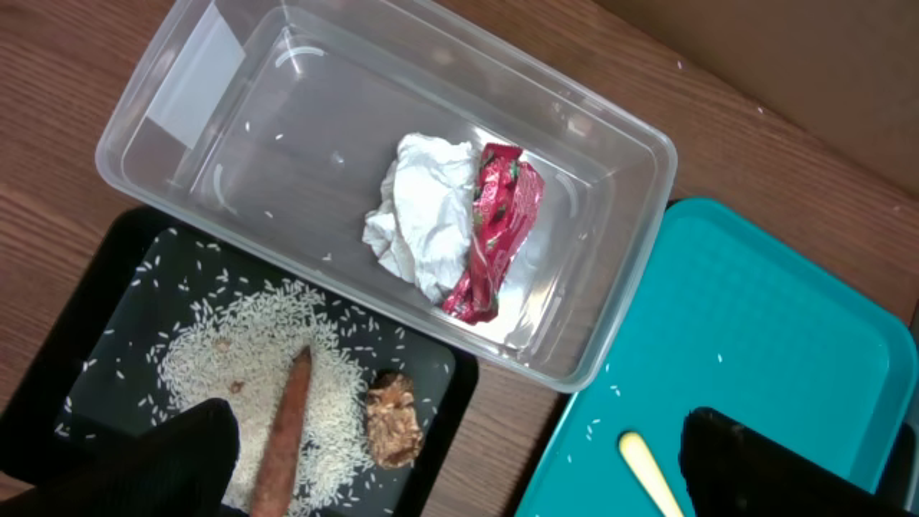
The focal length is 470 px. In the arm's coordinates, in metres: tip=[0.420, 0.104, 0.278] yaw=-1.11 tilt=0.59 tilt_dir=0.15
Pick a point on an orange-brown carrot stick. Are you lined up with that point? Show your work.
Orange-brown carrot stick: pixel (273, 493)
Spot straight below the gripper: (387, 337)
Error right in the picture ≈ -0.078 m
Error up in the picture ≈ -0.108 m
Picture right, in the arm's axes = (cos(yaw), sin(yaw)) = (cos(-1.11), sin(-1.11)) = (0.445, -0.896)
Picture up, in the arm's axes = (-sin(yaw), cos(yaw)) = (0.896, 0.445)
Move = error right × picture right + error up × picture up = -0.078 × (0.445, -0.896) + (-0.108) × (0.896, 0.445) = (-0.131, 0.022) m
New position = tip + move = (0.420, 0.104) + (-0.131, 0.022) = (0.289, 0.126) m
Length of the move = √((-0.131)² + 0.022²) = 0.133 m
Lined up (within 0.02 m)? 0.133 ≥ 0.02, so no
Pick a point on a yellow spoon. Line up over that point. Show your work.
Yellow spoon: pixel (633, 447)
Spot straight below the gripper: (387, 337)
Error right in the picture ≈ 0.206 m
Error up in the picture ≈ -0.092 m
Picture right, in the arm's axes = (cos(yaw), sin(yaw)) = (cos(-1.11), sin(-1.11)) = (0.445, -0.896)
Picture up, in the arm's axes = (-sin(yaw), cos(yaw)) = (0.896, 0.445)
Move = error right × picture right + error up × picture up = 0.206 × (0.445, -0.896) + (-0.092) × (0.896, 0.445) = (0.009, -0.226) m
New position = tip + move = (0.420, 0.104) + (0.009, -0.226) = (0.429, -0.122) m
Length of the move = √(0.009² + (-0.226)²) = 0.226 m
Lined up before the move (within 0.02 m)? 0.226 ≥ 0.02, so no
